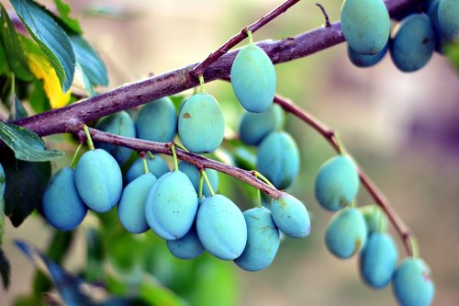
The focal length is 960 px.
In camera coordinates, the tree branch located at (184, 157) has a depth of 45.3 cm.
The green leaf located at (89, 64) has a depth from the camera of 54.6 cm.
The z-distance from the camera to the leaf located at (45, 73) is 54.0 cm.
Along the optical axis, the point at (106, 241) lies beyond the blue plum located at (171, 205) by 26.0 cm.
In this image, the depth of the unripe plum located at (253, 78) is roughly 43.6 cm.
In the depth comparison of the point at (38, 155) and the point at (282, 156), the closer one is the point at (38, 155).
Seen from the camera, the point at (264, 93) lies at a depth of 44.2 cm.
